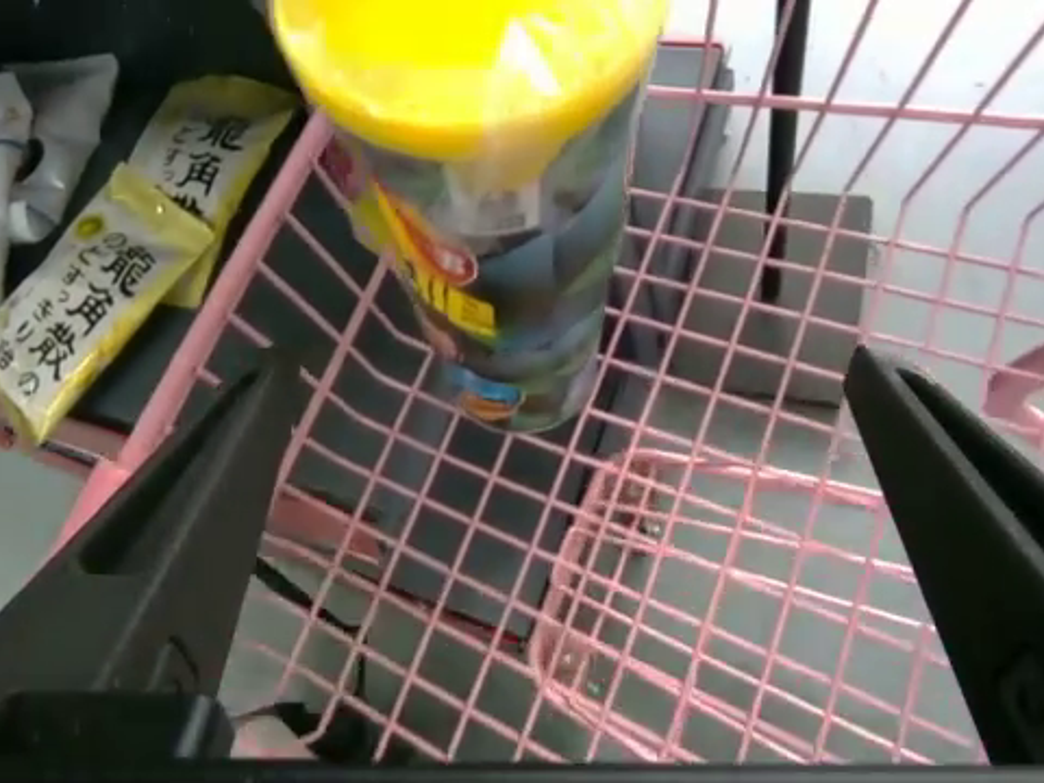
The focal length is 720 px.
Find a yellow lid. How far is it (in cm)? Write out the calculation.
Position in the image: (457, 79)
Opposite edges: (299, 80), (638, 80)
Span in the image = 638 − 299 = 339 px
True span ≈ 5.5 cm
Distance from the camera = focal length × true span / span in the image = 720 × 5.5 / 339 = 11.7 cm
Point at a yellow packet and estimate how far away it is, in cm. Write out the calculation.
Position in the image: (133, 240)
Opposite edges: (0, 399), (169, 198)
Span in the image = √((169 − 0)² + (399 − 198)²) = 263 px
True span ≈ 18.6 cm
Distance from the camera = focal length × true span / span in the image = 720 × 18.6 / 263 = 50.9 cm
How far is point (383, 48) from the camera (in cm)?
11.2
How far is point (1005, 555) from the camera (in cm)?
7.8
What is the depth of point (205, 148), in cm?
54.0
